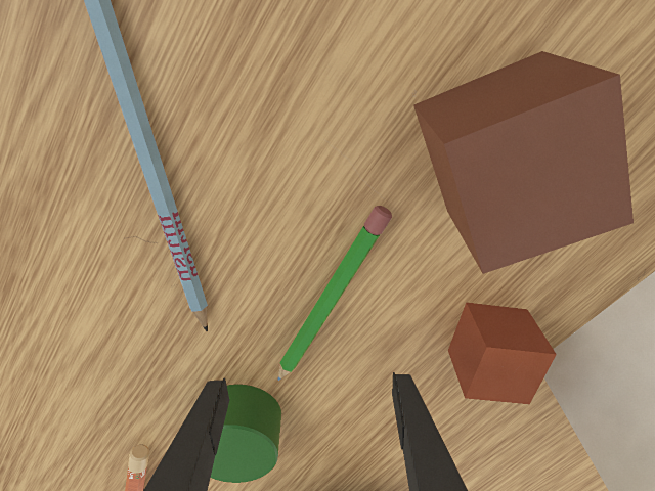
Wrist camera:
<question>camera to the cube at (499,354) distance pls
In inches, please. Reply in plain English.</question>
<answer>About 6.9 in from the camera.</answer>
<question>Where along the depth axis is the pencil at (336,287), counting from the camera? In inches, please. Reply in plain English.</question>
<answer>Around 7.2 in.</answer>
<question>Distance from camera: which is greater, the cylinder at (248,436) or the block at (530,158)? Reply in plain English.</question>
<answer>The cylinder is further.</answer>
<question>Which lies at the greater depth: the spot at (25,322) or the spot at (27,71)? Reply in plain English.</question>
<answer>I think the spot at (25,322).</answer>
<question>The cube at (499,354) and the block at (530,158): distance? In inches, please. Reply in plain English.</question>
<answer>It's about 3.4 in.</answer>
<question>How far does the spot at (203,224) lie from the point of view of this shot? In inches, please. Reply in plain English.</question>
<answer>Maybe 6.9 in.</answer>
